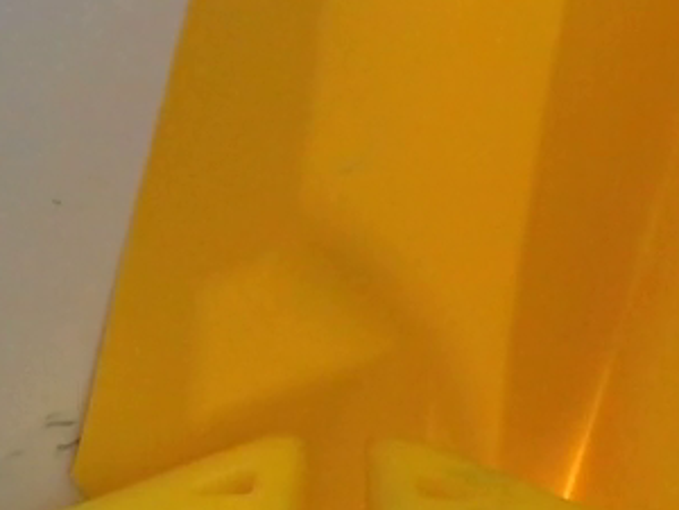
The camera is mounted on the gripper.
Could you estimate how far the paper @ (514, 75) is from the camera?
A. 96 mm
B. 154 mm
A. 96 mm
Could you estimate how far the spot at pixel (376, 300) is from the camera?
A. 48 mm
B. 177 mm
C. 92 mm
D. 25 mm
C. 92 mm
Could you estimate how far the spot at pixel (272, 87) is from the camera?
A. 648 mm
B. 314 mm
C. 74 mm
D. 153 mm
C. 74 mm
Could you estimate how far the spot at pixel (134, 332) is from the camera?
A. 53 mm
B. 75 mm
B. 75 mm
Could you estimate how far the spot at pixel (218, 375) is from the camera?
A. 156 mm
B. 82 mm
B. 82 mm
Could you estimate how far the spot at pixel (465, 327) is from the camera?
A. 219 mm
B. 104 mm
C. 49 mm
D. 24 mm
B. 104 mm
